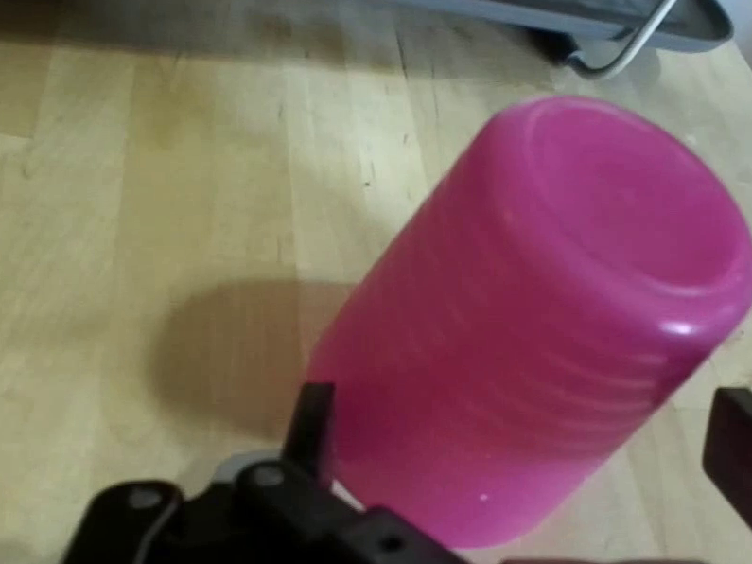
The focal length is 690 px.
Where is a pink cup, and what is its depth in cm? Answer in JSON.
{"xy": [556, 290], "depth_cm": 11.3}
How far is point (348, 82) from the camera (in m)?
0.250
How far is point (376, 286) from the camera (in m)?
0.149
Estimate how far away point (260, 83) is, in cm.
23.4
